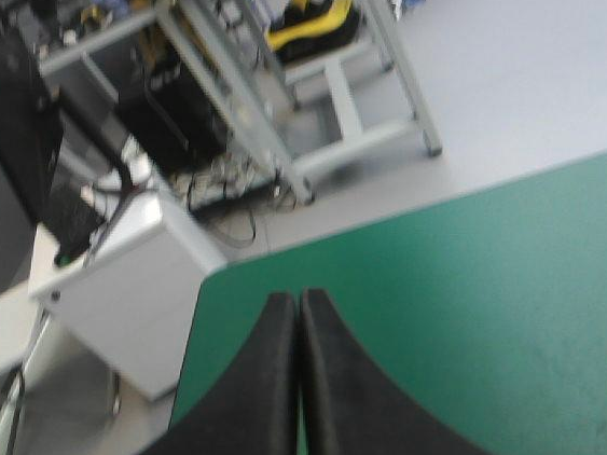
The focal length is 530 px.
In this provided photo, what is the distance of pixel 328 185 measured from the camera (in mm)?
1808

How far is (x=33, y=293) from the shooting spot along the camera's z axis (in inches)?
49.96

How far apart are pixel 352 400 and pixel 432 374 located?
0.473 metres

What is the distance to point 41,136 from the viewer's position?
1223 millimetres

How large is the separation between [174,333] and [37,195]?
525 millimetres

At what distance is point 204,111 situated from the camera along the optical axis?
6.717ft

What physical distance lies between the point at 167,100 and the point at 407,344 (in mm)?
1658

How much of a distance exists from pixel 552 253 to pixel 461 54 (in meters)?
1.731

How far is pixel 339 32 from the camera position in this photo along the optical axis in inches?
89.97

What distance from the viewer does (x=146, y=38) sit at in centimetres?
202.3

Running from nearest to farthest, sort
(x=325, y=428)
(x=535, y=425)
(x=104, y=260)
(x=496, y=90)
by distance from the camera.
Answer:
(x=325, y=428)
(x=535, y=425)
(x=104, y=260)
(x=496, y=90)

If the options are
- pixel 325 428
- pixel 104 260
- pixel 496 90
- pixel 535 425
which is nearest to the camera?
pixel 325 428

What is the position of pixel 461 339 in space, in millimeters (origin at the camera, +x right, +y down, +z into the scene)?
(154, 108, 537)

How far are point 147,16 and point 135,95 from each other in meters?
0.518

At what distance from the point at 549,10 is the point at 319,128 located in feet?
3.340

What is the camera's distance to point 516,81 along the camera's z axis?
183.6cm

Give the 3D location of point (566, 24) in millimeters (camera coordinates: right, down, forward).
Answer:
(977, -758, 1980)

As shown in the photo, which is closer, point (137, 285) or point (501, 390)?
point (501, 390)

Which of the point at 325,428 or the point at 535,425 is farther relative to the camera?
the point at 535,425

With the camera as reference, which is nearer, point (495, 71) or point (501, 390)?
point (501, 390)

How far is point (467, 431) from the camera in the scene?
47.4cm

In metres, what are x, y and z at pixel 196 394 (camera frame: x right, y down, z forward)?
(-0.119, 0.185, 0.609)

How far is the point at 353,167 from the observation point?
71.96 inches
